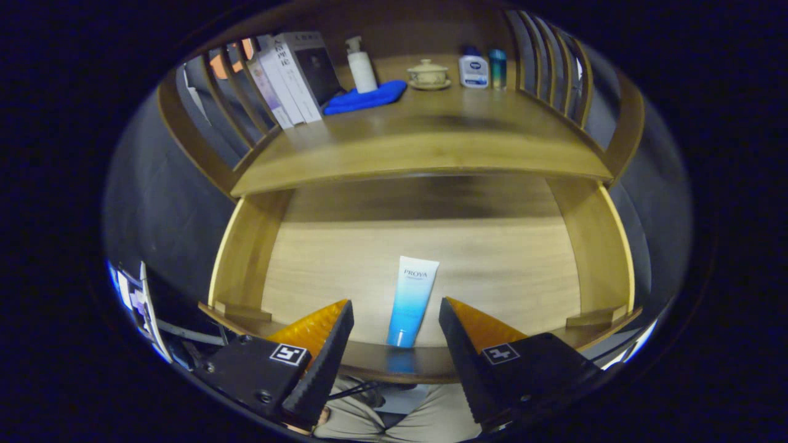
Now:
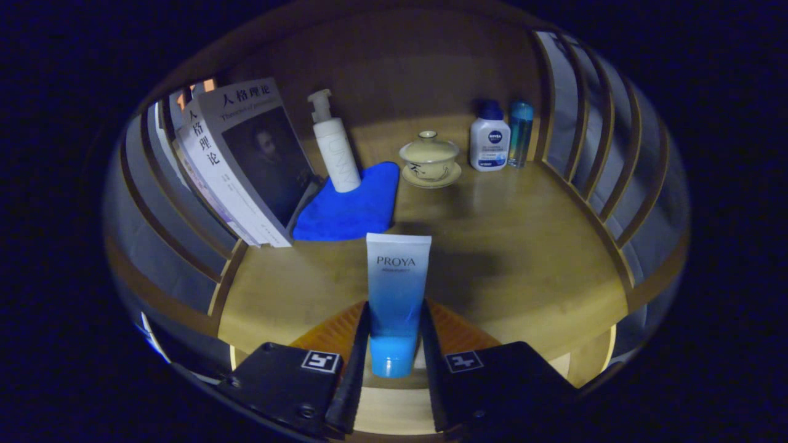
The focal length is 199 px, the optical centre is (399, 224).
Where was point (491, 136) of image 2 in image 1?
[472, 65]
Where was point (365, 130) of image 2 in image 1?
[383, 61]
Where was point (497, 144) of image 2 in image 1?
[478, 70]
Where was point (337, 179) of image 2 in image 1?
[360, 85]
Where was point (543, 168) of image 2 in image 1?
[523, 94]
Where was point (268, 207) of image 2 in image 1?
[312, 92]
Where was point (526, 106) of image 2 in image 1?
[499, 51]
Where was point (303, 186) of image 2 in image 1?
[334, 92]
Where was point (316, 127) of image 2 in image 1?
[349, 56]
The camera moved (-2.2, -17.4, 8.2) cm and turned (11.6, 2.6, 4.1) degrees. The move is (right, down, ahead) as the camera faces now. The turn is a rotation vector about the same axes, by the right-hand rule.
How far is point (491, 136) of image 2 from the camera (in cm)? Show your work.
In image 1: (472, 65)
Lens distortion: too large to triangulate
Depth ≈ 22.5 cm
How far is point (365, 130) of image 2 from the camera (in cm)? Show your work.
In image 1: (383, 61)
Lens distortion: too large to triangulate
Depth ≈ 25.6 cm
